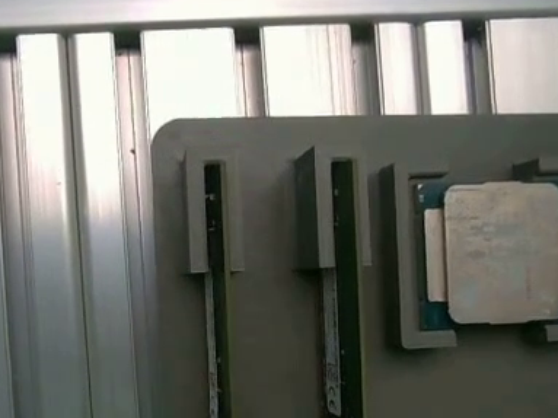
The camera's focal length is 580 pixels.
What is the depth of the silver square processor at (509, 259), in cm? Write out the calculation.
True size: about 4.3 cm
Edge pixels: (507, 182), (511, 322)
Apparent size = sqrt((511 - 507)^2 + (322 - 182)^2) = 140 px
Distance from the camera = focal length * true size / apparent size = 580 * 4.3 / 140 = 17.8 cm
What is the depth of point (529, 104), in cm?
19.7
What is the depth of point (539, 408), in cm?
18.9
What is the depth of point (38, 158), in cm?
18.6
